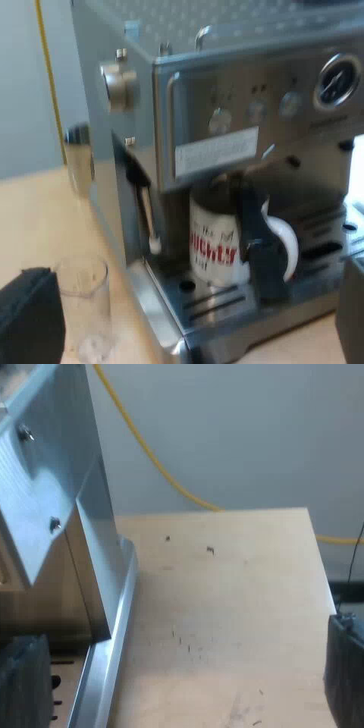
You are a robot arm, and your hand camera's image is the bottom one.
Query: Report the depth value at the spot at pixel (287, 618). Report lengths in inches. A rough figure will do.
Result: 23 in
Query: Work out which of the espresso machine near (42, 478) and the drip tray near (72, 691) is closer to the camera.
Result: The espresso machine
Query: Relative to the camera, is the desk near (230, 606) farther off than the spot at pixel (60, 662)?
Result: Yes
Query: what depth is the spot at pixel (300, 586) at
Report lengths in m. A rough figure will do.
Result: 0.63 m
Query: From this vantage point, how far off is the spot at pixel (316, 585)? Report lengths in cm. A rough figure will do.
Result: 63 cm
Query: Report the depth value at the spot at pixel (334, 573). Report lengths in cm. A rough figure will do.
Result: 142 cm
